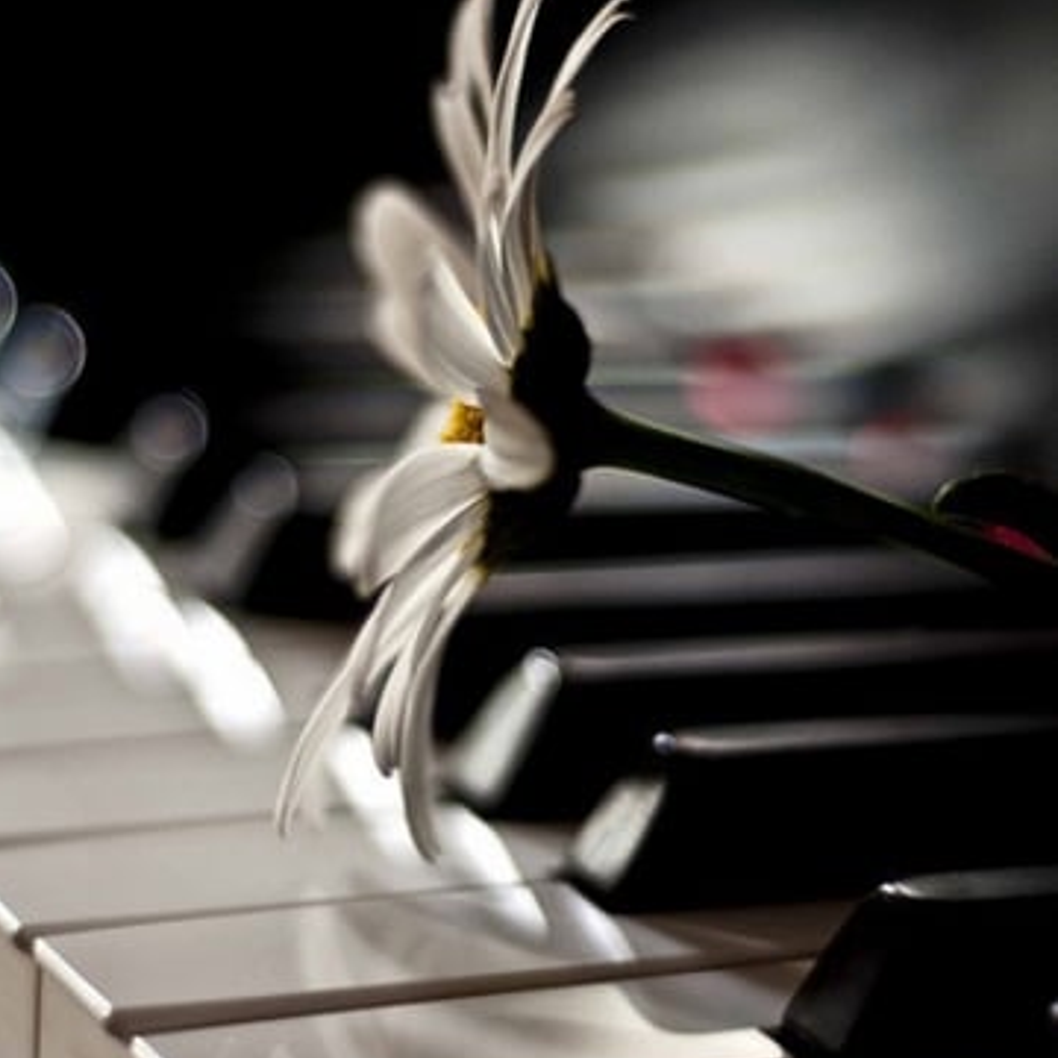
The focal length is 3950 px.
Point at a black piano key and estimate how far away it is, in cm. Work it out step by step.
Location: (700, 603)
Opposite edges: (454, 633), (1035, 609)
Apparent span = √((1035 − 454)² + (633 − 609)²) = 581 px
Actual span ≈ 6.4 cm
Depth = focal length × actual span ÷ apparent span = 3950 × 6.4 ÷ 581 = 43.5 cm
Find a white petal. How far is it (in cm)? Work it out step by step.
Location: (424, 709)
Opposite edges: (421, 853), (462, 568)
Apparent span = √((462 − 421)² + (853 − 568)²) = 288 px
Actual span ≈ 2.4 cm
Depth = focal length × actual span ÷ apparent span = 3950 × 2.4 ÷ 288 = 32.9 cm
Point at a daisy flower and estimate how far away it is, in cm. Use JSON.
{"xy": [462, 365], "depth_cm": 33.0}
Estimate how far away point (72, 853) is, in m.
0.369
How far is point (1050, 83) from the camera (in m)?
0.451
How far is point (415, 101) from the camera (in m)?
0.607
